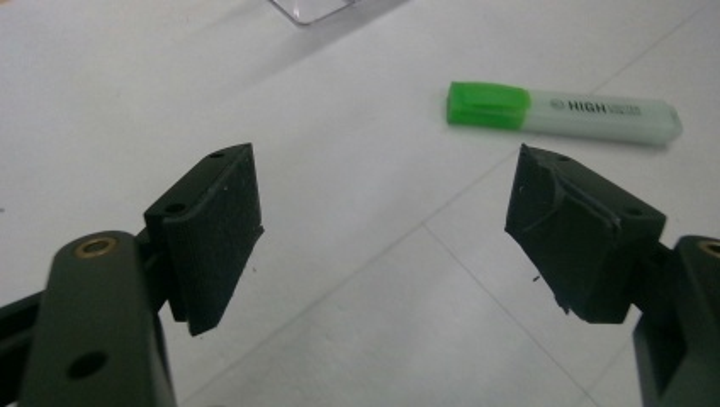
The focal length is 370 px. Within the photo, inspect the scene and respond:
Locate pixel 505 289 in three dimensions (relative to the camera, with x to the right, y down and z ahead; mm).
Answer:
(63, 37, 161)

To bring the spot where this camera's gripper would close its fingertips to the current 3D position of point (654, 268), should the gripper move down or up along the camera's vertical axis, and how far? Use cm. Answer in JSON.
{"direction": "down", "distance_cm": 1.7}

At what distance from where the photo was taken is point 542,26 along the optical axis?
0.25 metres

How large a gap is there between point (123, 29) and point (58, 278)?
0.785 ft

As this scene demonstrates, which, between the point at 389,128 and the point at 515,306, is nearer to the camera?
the point at 515,306

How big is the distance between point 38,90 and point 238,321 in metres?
0.19

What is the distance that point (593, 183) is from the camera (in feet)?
0.28

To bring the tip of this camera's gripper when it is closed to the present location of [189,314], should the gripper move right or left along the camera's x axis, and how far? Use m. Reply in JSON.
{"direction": "left", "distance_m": 0.042}

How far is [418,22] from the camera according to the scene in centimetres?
24.6

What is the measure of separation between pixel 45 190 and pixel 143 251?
0.501ft

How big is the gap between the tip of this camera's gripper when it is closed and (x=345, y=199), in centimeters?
7.4

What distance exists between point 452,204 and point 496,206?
22 millimetres

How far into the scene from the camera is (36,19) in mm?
242

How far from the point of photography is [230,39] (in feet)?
0.77

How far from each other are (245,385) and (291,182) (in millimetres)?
92

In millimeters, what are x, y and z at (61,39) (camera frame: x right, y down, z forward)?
(-190, -105, 233)

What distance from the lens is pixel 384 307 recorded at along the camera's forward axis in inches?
6.14

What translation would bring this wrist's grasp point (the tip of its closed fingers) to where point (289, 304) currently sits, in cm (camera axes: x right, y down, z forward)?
(-3.5, 4.7, 4.8)

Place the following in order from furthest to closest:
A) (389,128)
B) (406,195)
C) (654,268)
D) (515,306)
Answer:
(389,128), (406,195), (515,306), (654,268)

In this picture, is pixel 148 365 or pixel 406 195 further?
pixel 406 195

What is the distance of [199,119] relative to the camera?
0.666 feet

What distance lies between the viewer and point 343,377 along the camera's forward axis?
14.3cm

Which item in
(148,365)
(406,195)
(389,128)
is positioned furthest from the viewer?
(389,128)

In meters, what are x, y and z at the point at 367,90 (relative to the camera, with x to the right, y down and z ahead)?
(0.004, -0.066, 0.216)

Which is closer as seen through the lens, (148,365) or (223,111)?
(148,365)

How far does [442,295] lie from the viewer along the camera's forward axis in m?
0.16

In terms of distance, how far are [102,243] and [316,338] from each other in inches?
3.74
